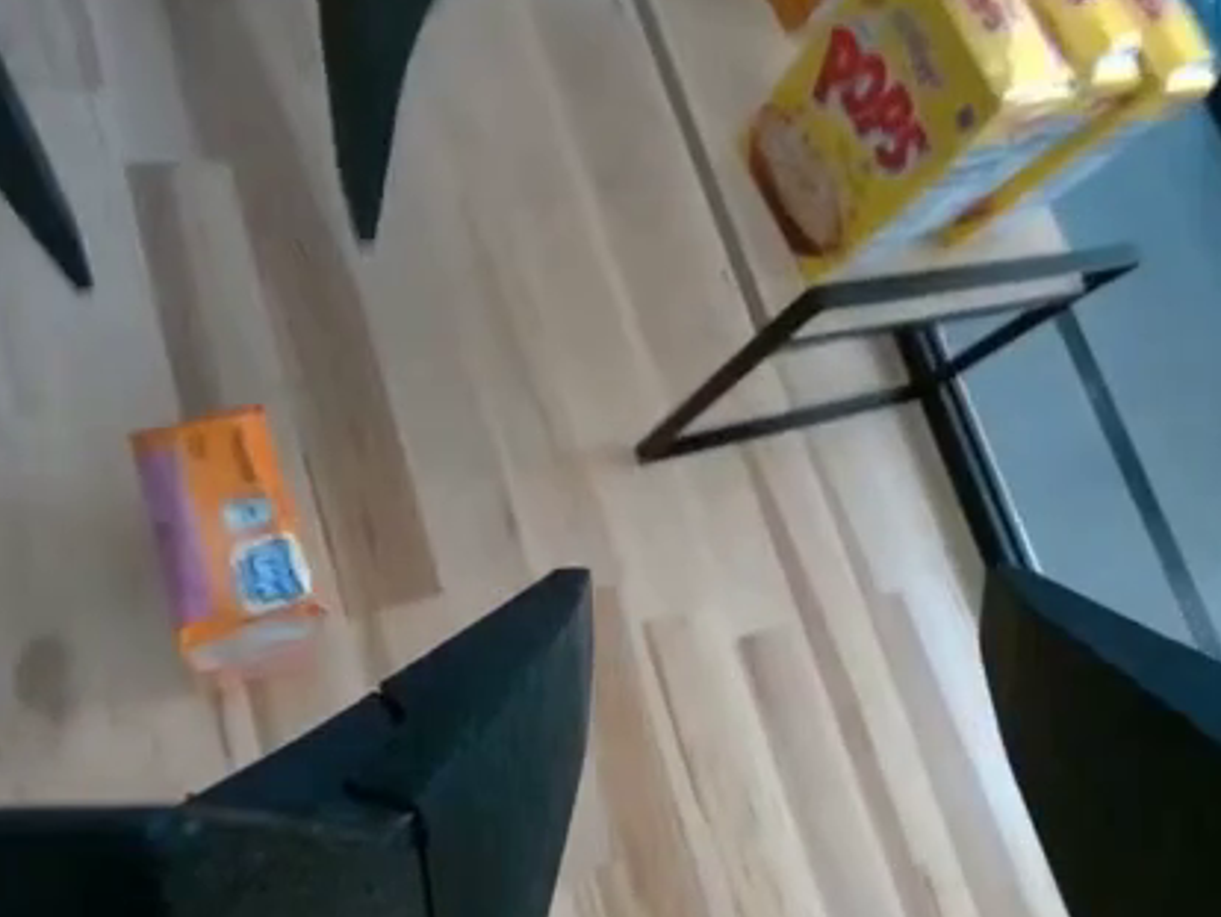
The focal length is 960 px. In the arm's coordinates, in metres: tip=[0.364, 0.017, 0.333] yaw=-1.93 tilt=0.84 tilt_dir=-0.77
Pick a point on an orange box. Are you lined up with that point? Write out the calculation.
Orange box: pixel (249, 611)
Where the gripper would land if lowered vertically: (397, 775)
Gap right in the image ≈ -0.064 m
Gap up in the image ≈ 0.038 m
Image right, in the arm's axes = (cos(yaw), sin(yaw)) = (cos(-1.93), sin(-1.93)) = (-0.352, -0.936)
Image up, in the arm's axes = (-sin(yaw), cos(yaw)) = (0.936, -0.352)
Move = gap right × image right + gap up × image up = -0.064 × (-0.352, -0.936) + 0.038 × (0.936, -0.352) = (0.058, 0.047) m
Target = tip + move = (0.364, 0.017) + (0.058, 0.047) = (0.422, 0.064) m
Length of the move = √(0.058² + 0.047²) = 0.075 m
Lined up (within 0.02 m)? 0.075 ≥ 0.02, so no
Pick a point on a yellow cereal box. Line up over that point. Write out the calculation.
Yellow cereal box: pixel (930, 69)
Where the gripper would land if lowered vertically: (397, 775)
Gap right in the image ≈ 0.113 m
Gap up in the image ≈ 0.212 m
Image right, in the arm's axes = (cos(yaw), sin(yaw)) = (cos(-1.93), sin(-1.93)) = (-0.352, -0.936)
Image up, in the arm's axes = (-sin(yaw), cos(yaw)) = (0.936, -0.352)
Move = gap right × image right + gap up × image up = 0.113 × (-0.352, -0.936) + 0.212 × (0.936, -0.352) = (0.159, -0.180) m
Target = tip + move = (0.364, 0.017) + (0.159, -0.180) = (0.523, -0.163) m
Length of the move = √(0.159² + (-0.180)²) = 0.240 m
Lined up to begin with (within 0.02 m)? 0.240 ≥ 0.02, so no
